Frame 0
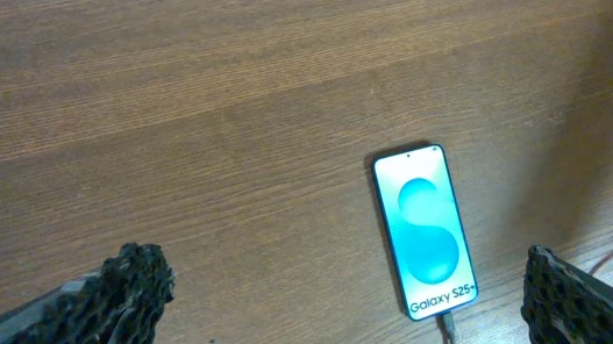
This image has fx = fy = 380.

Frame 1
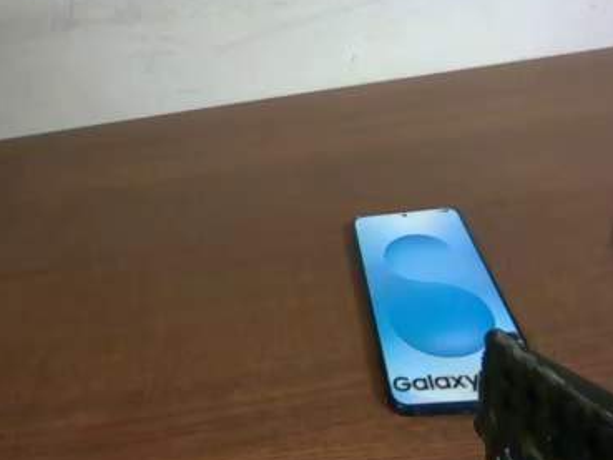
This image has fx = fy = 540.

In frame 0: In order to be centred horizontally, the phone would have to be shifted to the left.
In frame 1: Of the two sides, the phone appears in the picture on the right.
